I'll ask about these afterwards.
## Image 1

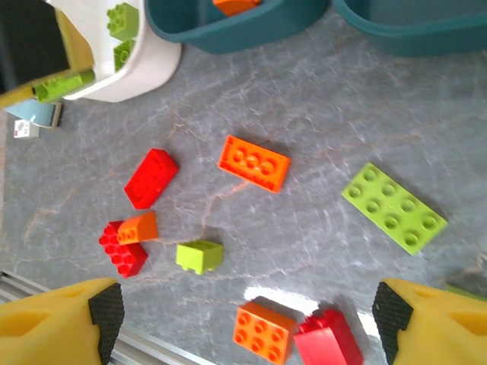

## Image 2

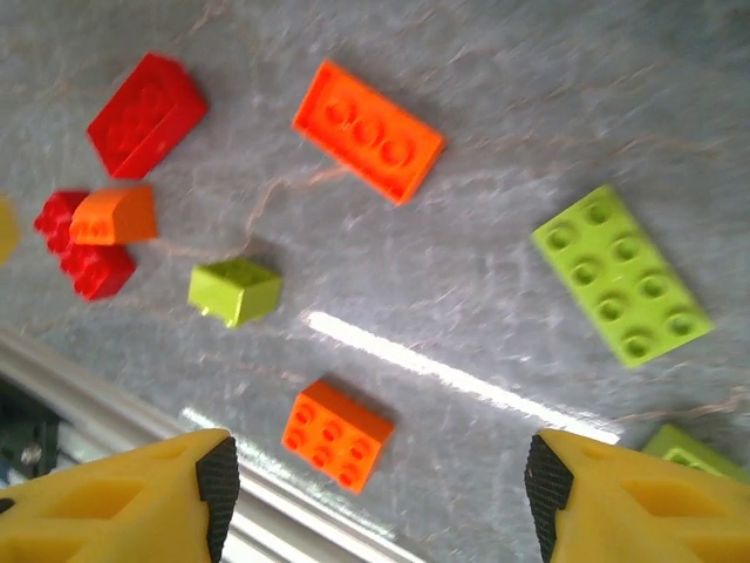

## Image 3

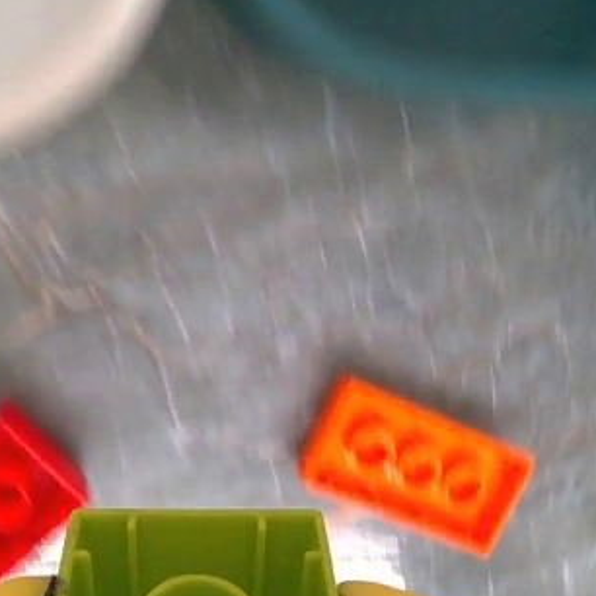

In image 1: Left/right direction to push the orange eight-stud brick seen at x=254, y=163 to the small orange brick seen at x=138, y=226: left.
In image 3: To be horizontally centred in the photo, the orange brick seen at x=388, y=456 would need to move left.
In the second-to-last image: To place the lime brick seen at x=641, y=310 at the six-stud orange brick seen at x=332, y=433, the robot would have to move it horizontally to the left in the image.
